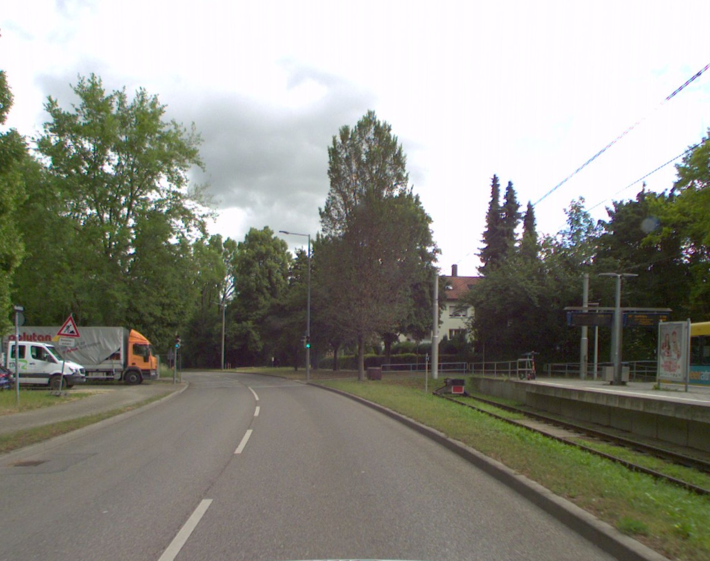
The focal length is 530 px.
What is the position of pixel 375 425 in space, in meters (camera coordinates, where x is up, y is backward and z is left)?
(-3.28, -11.92, -0.45)

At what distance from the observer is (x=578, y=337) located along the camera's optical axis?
39.1m

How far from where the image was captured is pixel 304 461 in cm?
783

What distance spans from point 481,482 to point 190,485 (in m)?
3.60

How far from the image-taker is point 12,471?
23.9 feet

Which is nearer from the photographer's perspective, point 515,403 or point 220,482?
point 220,482

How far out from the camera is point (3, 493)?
599 cm

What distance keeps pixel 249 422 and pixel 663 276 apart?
36.0 metres

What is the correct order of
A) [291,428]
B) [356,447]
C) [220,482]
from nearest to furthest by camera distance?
[220,482], [356,447], [291,428]

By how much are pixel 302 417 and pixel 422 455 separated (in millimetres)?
6464

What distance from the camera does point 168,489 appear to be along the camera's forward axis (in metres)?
6.09

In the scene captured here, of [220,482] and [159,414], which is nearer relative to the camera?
[220,482]

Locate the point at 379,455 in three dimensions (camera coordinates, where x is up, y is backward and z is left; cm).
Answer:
(-274, -817, -38)

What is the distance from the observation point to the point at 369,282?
28010 mm

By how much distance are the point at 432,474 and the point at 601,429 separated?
1051cm

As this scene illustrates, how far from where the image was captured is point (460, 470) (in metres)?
6.96

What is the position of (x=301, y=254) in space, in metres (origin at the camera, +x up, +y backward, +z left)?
(2.33, -51.93, 5.28)

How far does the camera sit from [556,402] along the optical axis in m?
20.0

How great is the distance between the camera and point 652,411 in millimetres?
12690

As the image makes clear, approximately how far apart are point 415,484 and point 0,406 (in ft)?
41.6

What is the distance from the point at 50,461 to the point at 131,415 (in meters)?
6.78

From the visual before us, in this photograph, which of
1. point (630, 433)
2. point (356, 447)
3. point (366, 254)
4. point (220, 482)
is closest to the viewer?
point (220, 482)

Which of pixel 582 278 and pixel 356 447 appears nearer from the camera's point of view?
pixel 356 447
